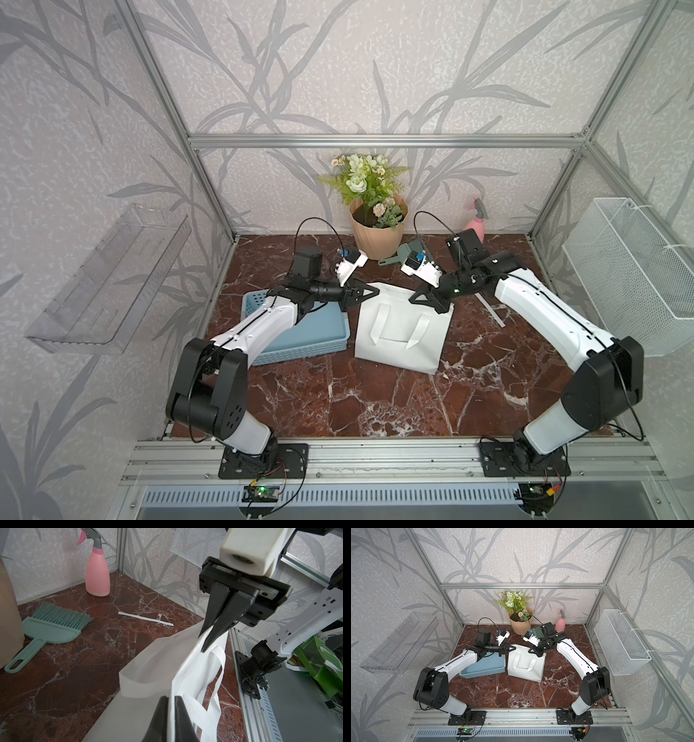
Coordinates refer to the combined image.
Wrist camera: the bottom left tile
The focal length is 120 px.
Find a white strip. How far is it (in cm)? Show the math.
Position in the image: (145, 618)
Opposite edges: (118, 612), (173, 625)
Apparent span = √((173 − 118)² + (625 − 612)²) = 57 px
Real span ≈ 23.0 cm
Distance from the camera = focal length × real span / apparent span = 120 × 23.0 / 57 = 48.4 cm
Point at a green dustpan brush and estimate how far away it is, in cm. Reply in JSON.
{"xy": [54, 625], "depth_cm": 31.7}
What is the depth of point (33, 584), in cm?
37.1
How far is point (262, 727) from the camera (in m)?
0.366
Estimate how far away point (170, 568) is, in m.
0.662
